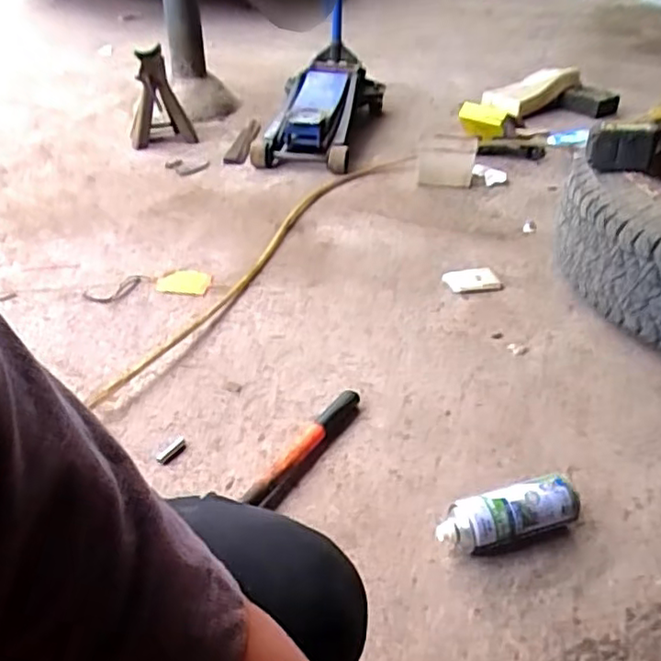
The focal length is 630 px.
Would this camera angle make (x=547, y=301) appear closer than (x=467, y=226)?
Yes

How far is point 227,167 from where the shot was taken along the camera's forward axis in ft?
5.54

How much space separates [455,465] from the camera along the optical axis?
0.91m

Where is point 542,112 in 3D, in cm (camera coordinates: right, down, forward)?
(63.1, -65.1, 187.0)

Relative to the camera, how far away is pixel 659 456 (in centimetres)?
91.4

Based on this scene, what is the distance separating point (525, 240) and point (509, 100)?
709mm

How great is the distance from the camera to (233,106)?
1983 millimetres

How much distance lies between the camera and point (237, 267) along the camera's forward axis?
1.31 m

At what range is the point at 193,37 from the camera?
6.359 ft

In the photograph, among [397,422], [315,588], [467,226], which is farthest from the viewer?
[467,226]

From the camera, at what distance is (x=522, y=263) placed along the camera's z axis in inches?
50.79

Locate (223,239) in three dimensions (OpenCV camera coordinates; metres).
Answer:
(-0.248, -0.212, 1.455)

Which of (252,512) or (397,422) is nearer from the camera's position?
(252,512)

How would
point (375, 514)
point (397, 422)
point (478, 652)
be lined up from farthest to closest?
point (397, 422), point (375, 514), point (478, 652)

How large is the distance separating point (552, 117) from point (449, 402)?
125.5cm

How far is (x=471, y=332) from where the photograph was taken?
1.15 meters

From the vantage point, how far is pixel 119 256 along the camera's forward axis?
138.6 centimetres

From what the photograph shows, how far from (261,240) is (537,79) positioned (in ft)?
3.50

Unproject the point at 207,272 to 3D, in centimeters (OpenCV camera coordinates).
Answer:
(-25.8, -12.3, 131.8)

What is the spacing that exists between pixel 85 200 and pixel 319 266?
63.6 centimetres

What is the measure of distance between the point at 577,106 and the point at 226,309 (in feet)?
4.19

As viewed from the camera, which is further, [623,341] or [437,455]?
[623,341]

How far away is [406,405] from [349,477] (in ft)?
0.58
